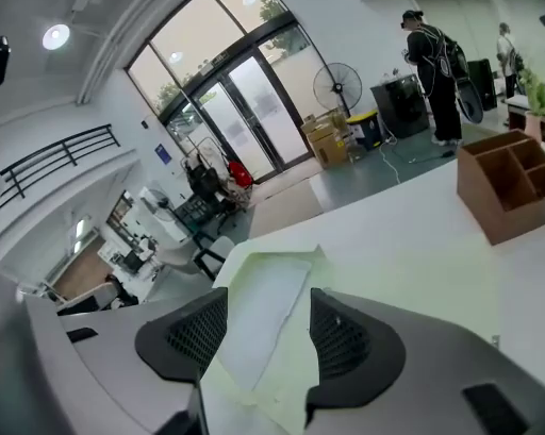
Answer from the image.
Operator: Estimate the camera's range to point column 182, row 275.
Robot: Maybe 2589 mm.
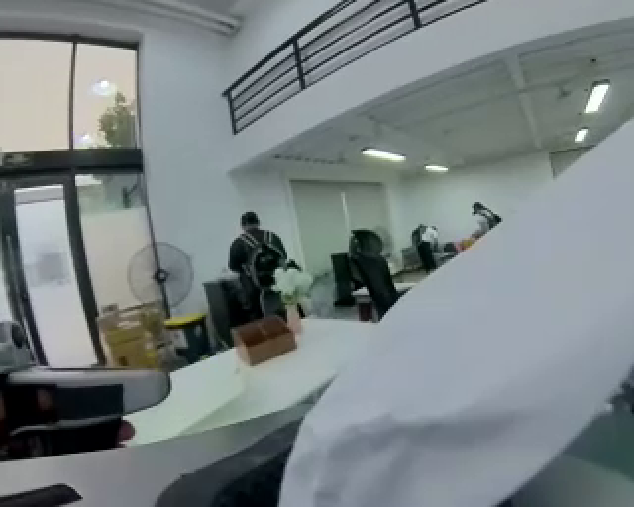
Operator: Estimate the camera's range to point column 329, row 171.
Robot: Maybe 6158 mm.
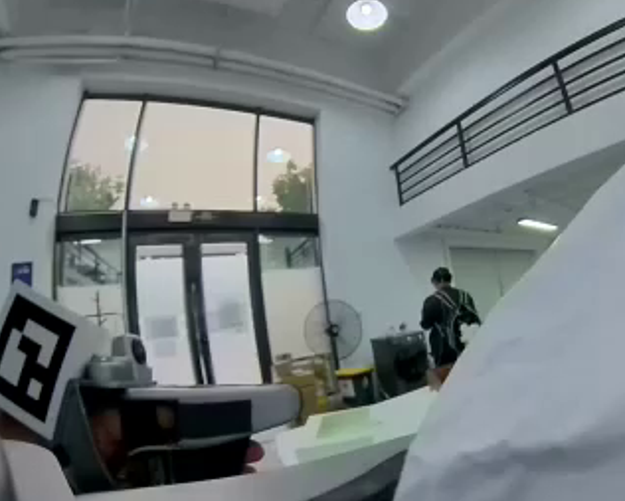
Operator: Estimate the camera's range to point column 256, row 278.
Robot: Maybe 4341 mm.
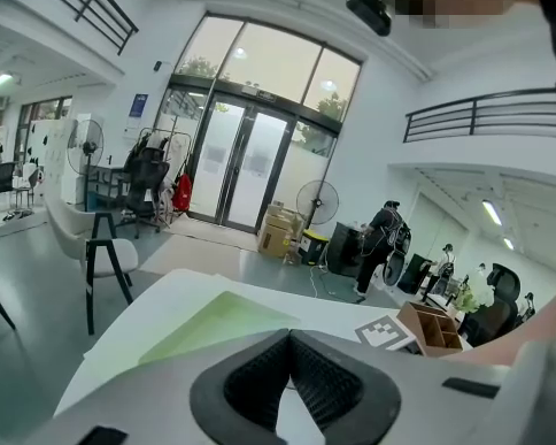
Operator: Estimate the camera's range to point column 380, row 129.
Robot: Maybe 3174 mm.
